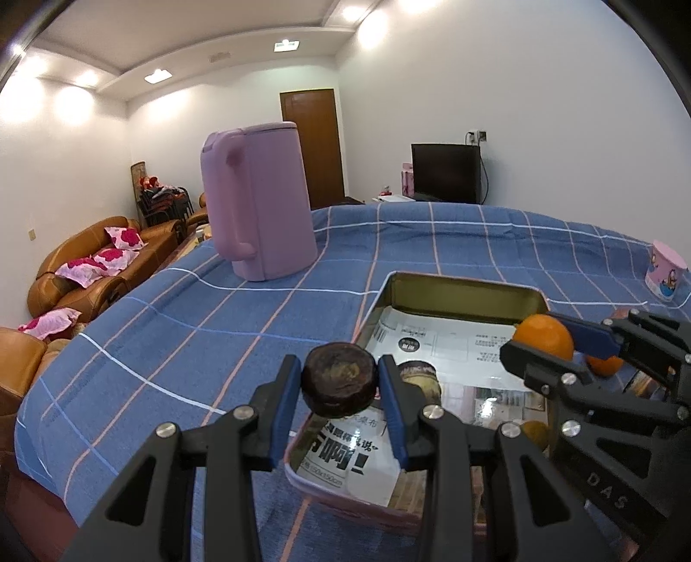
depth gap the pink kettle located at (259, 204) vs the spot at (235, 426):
9.6 inches
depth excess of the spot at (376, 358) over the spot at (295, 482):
4.4 inches
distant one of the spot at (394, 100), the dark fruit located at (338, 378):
The spot at (394, 100)
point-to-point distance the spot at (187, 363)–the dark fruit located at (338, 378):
7.1 inches
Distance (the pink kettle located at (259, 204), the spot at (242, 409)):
11.4 inches
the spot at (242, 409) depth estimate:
3.1 inches
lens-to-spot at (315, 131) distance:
144.6 inches
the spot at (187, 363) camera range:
8.5 inches
